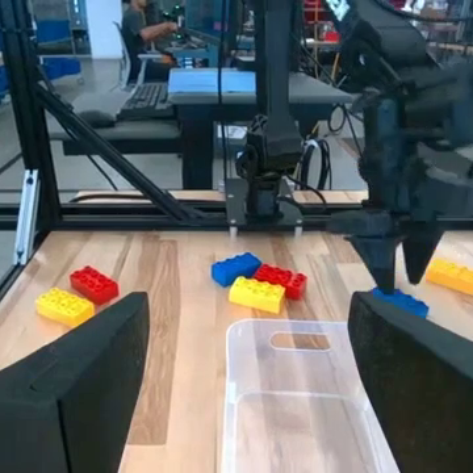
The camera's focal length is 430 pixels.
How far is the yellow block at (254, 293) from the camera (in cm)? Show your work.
Physical span ≈ 6.3 cm
Opposite edges: (232, 288), (281, 300)
Span in the image = √((281 − 232)² + (300 − 288)²) = 50 px
Distance = focal length × physical span / span in the image = 430 × 6.3 / 50 = 54.2 cm
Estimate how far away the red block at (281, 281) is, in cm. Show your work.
Physical span ≈ 6.4 cm
Opposite edges: (255, 275), (304, 288)
Span in the image = √((304 − 255)² + (288 − 275)²) = 51 px
Distance = focal length × physical span / span in the image = 430 × 6.4 / 51 = 54.0 cm
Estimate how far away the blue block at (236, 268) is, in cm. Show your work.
Physical span ≈ 7.1 cm
Opposite edges: (212, 277), (260, 261)
Span in the image = √((260 − 212)² + (277 − 261)²) = 51 px
Distance = focal length × physical span / span in the image = 430 × 7.1 / 51 = 59.9 cm
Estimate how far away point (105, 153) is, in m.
0.680
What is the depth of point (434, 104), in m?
0.394
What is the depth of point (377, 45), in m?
0.421
